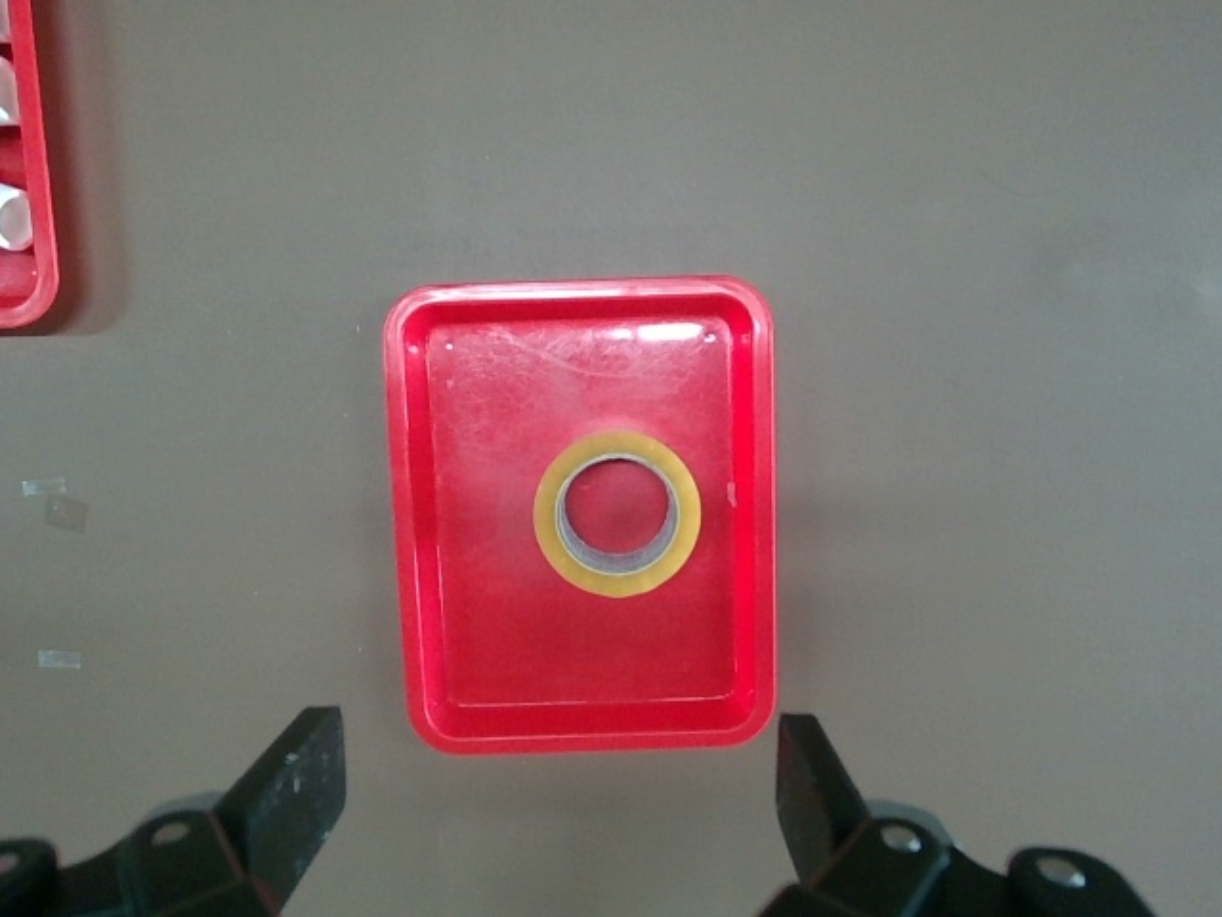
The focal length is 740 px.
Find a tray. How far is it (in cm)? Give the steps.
Location: (480, 652)
Edges: (576, 283), (591, 749)
Apparent span = √((591 − 576)² + (749 − 283)²) = 466 px
True span ≈ 33.2 cm
Depth = focal length × true span ÷ apparent span = 740 × 33.2 ÷ 466 = 52.7 cm
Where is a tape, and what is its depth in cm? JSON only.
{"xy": [615, 512], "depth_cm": 54.7}
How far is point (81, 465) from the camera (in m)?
0.54
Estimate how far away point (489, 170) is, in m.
0.52
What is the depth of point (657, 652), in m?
0.56
